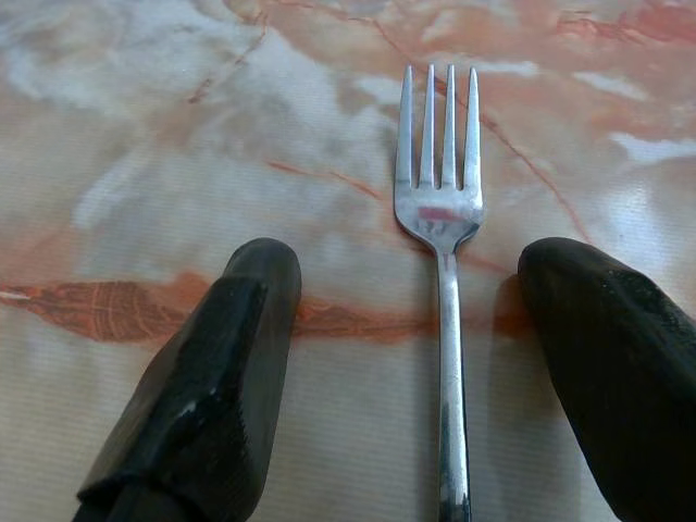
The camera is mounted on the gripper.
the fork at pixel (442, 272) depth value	10.6 cm
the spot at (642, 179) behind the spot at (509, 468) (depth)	3.7 cm
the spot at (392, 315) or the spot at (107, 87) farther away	the spot at (107, 87)
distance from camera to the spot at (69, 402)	9.4 cm
